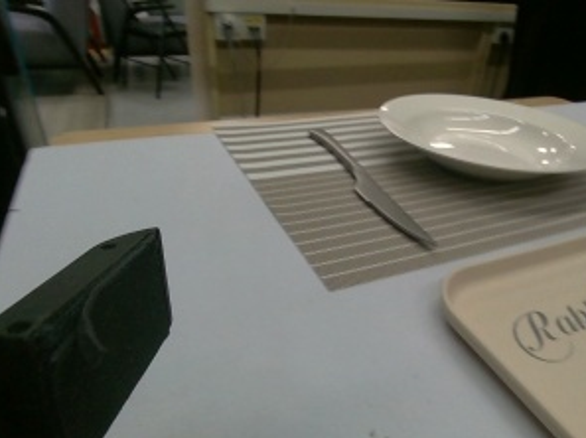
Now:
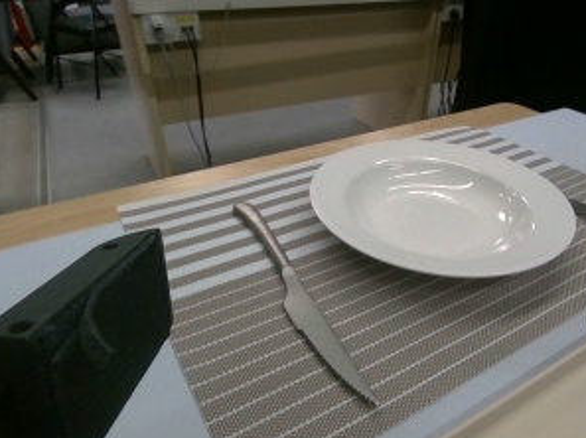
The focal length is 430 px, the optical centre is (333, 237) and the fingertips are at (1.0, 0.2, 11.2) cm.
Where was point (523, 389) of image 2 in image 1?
[558, 246]
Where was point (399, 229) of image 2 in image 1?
[453, 150]
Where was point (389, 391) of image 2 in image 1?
[443, 243]
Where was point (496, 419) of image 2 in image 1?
[533, 262]
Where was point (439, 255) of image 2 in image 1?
[487, 164]
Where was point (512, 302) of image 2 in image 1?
[550, 208]
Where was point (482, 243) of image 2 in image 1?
[525, 168]
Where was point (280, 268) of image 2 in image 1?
[351, 169]
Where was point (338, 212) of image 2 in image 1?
[402, 129]
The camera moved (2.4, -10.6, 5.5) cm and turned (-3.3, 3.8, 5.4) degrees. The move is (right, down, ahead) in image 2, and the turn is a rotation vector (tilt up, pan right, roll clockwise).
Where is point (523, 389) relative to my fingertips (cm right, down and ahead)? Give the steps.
Same point in image 1: (558, 246)
Lens distortion: small
Without the rotation = (558, 246) rotated by (3.3, -3.8, -5.4) degrees = (522, 202)
Shift in y = 202 - 389 = -187 px
Pixels from centre = 202 - 237 = -35 px
Depth = (focal length · move down - pixels from centre · move ahead) / shift = (430 · (-10.6) - (-35) · 5.5) / (-187) = (-4558 - (-192.5)) / (-187) = -4365.5 / (-187) = 23.3 cm
Right of the camera ≈ 10.5 cm
Down from the camera ≈ 8.4 cm
Offset = (right, down, depth) - fingertips = (10.5, 8.4, 23.3) - (1.0, 0.2, 11.2) = (9.5, 8.2, 12.1) cm
If I closed now, would that point be between the fingertips? no
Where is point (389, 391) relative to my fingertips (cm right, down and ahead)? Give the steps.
Same point in image 1: (443, 243)
Lens distortion: small
Without the rotation = (443, 243) rotated by (3.3, -3.8, -5.4) degrees = (412, 209)
Shift in y = 209 - 391 = -182 px
Pixels from centre = 209 - 237 = -28 px
Depth = (focal length · move down - pixels from centre · move ahead) / shift = (430 · (-10.6) - (-28) · 5.5) / (-182) = (-4558 - (-154)) / (-182) = -4404 / (-182) = 24.2 cm
Right of the camera = (x - centre x) · depth / focal length = (389 - 333) · 24.2 / 430 = 3.2 cm
Down from the camera = (y - centre y) · depth / focal length = (391 - 237) · 24.2 / 430 = 8.7 cm
Offset = (right, down, depth) - fingertips = (3.2, 8.7, 24.2) - (1.0, 0.2, 11.2) = (2.2, 8.5, 13.0) cm
If I closed now, would that point be between the fingertips? no
